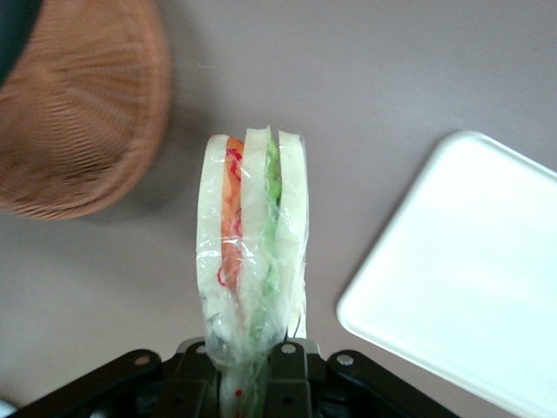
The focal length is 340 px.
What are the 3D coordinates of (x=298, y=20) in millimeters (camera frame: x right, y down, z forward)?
(17, -189, 329)

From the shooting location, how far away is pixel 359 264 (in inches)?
15.68

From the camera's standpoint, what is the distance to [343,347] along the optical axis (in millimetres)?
434

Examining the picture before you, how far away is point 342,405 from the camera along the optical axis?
105 mm

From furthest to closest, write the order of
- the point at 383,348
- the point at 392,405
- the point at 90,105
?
1. the point at 383,348
2. the point at 90,105
3. the point at 392,405

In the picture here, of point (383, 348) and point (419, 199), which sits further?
point (383, 348)

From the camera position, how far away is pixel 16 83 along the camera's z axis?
36.1cm

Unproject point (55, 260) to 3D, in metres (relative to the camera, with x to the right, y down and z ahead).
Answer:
(-0.297, 0.062, 0.441)

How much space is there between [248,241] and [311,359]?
4.6cm

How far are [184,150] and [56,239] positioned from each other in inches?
8.51

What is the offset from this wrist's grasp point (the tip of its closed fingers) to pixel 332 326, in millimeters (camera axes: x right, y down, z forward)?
(78, 90, 263)

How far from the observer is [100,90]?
1.160ft

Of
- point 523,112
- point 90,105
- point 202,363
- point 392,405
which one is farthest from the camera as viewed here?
point 90,105

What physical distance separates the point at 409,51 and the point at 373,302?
0.911 ft

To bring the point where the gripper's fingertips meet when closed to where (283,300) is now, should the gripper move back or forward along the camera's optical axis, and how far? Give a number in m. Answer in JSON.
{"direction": "back", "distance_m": 0.045}

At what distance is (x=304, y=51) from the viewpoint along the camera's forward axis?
1.103 ft

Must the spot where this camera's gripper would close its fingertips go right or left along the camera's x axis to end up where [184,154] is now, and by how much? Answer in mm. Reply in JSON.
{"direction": "left", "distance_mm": 96}

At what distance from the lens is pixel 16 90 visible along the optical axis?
36.4 cm

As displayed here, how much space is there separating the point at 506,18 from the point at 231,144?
0.325m

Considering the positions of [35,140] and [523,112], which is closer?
[523,112]

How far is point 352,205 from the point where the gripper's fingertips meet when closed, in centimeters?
24.2

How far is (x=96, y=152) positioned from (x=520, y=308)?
1.706ft

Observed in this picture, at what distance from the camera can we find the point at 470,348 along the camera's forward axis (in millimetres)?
416

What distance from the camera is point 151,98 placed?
308 mm

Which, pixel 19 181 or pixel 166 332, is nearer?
pixel 19 181

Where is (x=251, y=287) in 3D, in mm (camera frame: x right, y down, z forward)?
(-10, 25, 116)

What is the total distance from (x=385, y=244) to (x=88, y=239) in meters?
0.366
